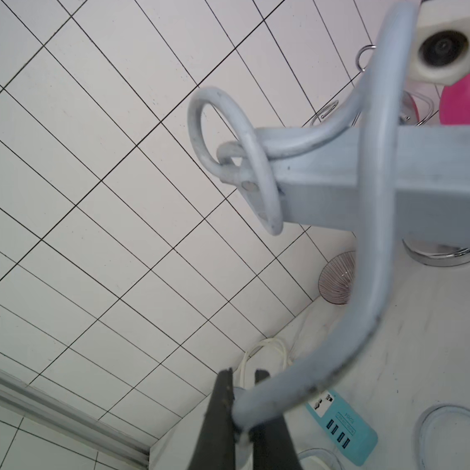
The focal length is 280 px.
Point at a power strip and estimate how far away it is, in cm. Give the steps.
Pixel: (348, 432)
Edge pixels: (330, 438), (356, 412)
Size in pixels = √((356 − 330)² + (438 − 412)²) = 37 px
True size ≈ 4.9 cm
Distance = focal length × true size / size in pixels = 280 × 4.9 / 37 = 37.1 cm
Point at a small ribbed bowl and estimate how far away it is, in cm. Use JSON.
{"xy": [335, 280], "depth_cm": 55.1}
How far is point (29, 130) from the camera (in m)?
0.396
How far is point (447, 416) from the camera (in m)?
0.340
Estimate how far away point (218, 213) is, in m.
0.504
